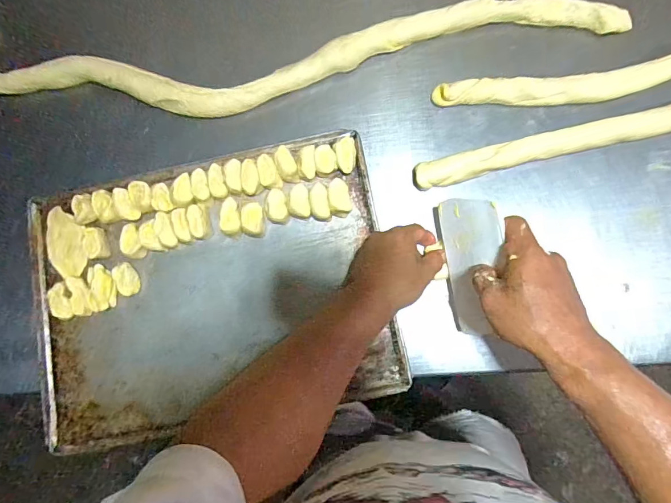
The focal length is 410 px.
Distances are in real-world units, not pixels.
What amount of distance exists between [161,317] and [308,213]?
23.2cm

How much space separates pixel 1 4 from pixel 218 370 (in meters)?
0.659

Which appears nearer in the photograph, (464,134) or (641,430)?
(641,430)

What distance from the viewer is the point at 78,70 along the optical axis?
0.552 m

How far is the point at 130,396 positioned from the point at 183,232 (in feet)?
0.714

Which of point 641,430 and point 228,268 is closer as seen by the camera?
point 641,430

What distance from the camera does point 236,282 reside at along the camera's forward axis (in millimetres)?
523

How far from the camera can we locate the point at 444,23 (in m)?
0.526

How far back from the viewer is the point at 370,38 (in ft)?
1.745

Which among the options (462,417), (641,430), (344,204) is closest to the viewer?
(641,430)

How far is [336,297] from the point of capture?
1.346ft

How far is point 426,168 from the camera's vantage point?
1.645ft

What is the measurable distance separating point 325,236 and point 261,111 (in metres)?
0.189

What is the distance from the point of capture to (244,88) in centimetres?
52.6

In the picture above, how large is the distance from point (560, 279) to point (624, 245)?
22.9 cm

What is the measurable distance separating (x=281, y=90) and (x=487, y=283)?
36.0cm

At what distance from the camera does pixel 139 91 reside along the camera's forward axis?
54.4cm

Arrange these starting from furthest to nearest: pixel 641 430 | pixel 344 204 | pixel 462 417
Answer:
pixel 462 417, pixel 344 204, pixel 641 430

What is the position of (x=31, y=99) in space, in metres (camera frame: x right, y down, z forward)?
(-0.432, -0.217, 0.568)

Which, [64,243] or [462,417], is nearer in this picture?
[64,243]

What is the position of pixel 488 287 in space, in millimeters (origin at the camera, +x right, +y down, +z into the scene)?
(135, 31, 367)

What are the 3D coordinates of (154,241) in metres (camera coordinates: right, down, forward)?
(-0.229, -0.013, 0.515)

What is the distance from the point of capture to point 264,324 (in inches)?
20.45
